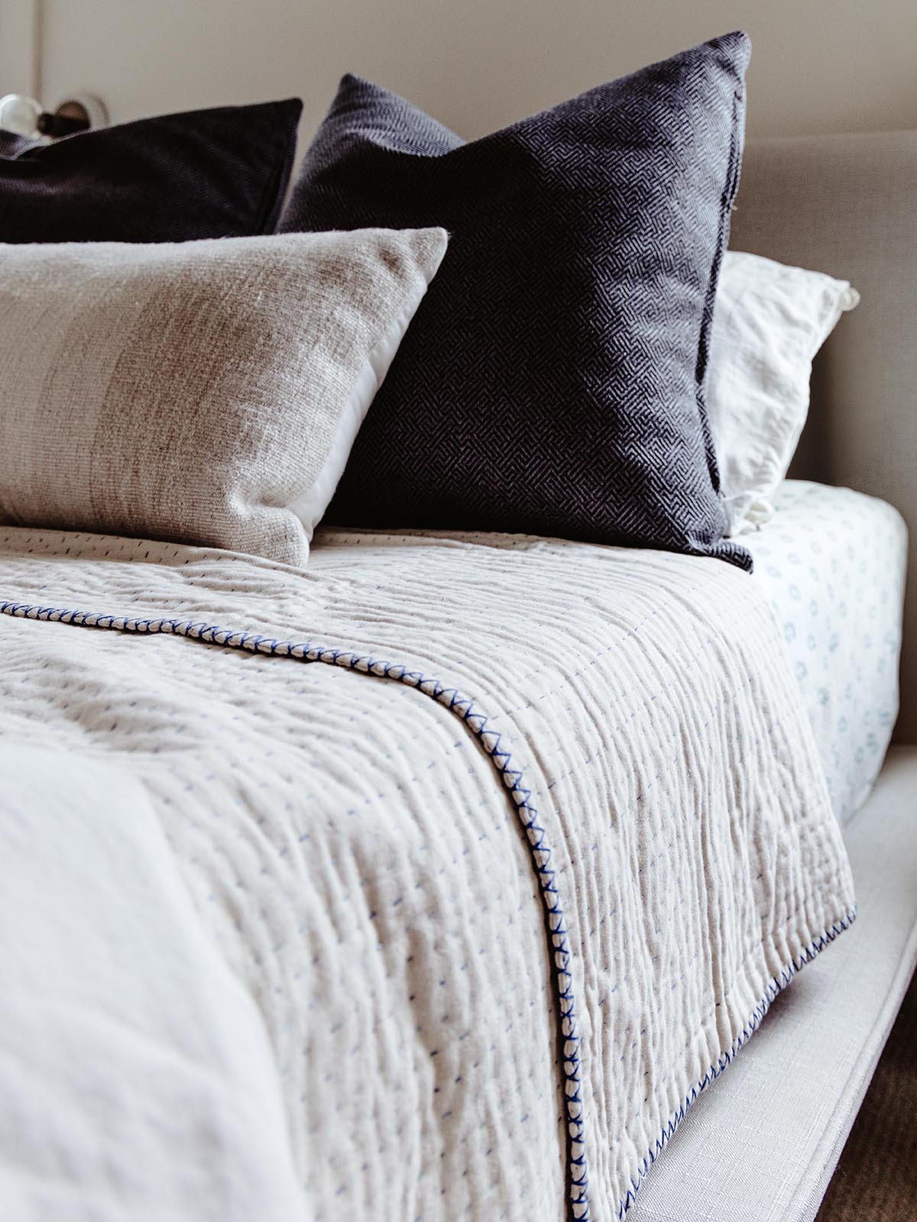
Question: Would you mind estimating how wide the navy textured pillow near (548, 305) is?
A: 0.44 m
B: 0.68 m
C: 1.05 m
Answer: A: 0.44 m

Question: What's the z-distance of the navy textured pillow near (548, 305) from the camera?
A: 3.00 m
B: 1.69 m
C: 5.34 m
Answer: B: 1.69 m

